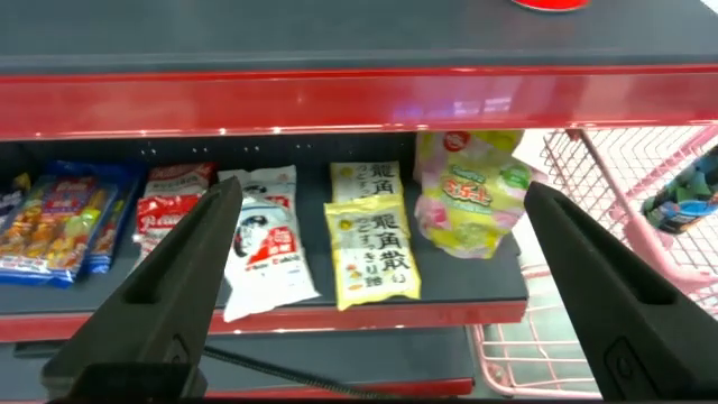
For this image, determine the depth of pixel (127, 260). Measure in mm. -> Approximately 572 mm.
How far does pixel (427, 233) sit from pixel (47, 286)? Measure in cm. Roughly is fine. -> Approximately 57 cm.
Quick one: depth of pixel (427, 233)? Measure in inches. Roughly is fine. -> Approximately 23 in.
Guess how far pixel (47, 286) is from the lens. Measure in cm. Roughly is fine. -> Approximately 54 cm.
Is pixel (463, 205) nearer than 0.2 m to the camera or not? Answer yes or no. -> No.
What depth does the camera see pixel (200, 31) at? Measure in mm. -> Approximately 231 mm.
